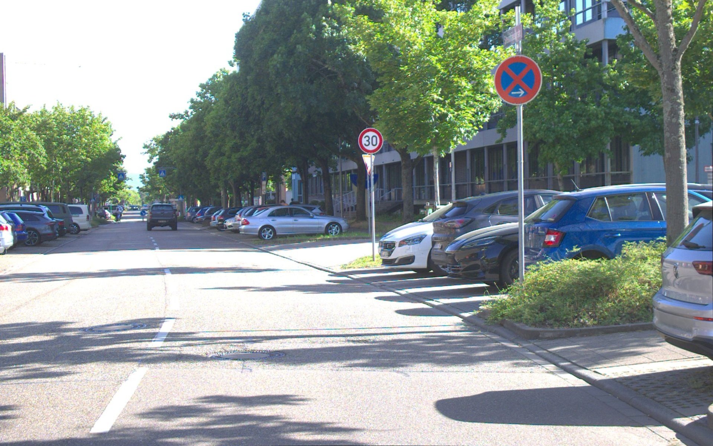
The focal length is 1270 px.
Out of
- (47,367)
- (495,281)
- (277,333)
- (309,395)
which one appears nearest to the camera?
(309,395)

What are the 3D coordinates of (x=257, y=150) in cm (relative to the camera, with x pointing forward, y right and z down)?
(7503, -573, -396)

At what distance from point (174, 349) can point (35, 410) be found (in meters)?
3.56

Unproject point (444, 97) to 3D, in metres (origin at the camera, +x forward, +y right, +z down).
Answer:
(29.80, 2.12, -2.80)

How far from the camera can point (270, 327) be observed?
14994 mm

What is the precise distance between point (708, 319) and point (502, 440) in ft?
6.69

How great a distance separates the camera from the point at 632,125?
4623cm

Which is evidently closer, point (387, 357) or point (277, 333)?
point (387, 357)

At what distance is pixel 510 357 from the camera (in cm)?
1227

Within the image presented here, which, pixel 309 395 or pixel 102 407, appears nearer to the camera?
pixel 102 407

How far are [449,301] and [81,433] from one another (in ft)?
36.2

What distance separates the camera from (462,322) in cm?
1594

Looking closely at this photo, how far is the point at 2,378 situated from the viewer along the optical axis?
36.4 feet

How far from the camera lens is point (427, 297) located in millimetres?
19814

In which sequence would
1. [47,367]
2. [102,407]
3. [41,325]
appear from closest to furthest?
[102,407]
[47,367]
[41,325]

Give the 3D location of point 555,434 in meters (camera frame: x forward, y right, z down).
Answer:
(8.45, 1.34, 1.42)

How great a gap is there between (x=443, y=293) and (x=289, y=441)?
12437mm

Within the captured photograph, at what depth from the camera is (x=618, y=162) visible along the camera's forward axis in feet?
174

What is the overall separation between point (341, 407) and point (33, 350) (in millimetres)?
4907

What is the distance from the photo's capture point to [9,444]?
791 cm

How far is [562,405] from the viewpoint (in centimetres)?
969

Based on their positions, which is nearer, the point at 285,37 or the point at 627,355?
the point at 627,355

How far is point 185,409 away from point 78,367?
8.82ft
